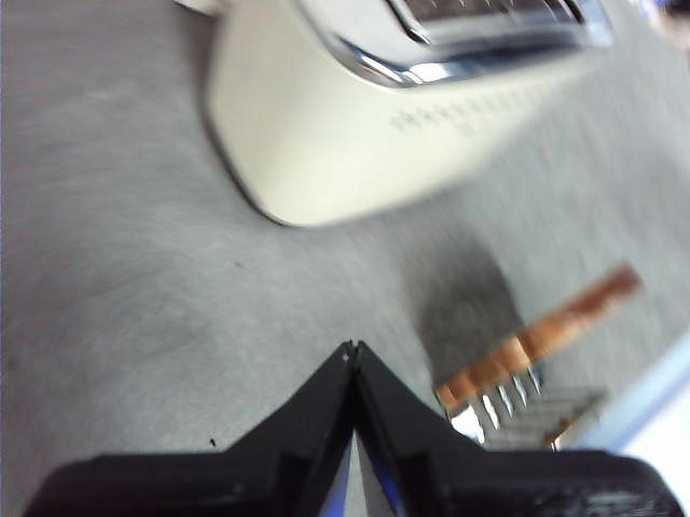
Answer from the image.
Along the gripper's own axes, the toaster is offset from the fingertips by 2 millimeters left, 56 millimeters up and 156 millimeters forward.
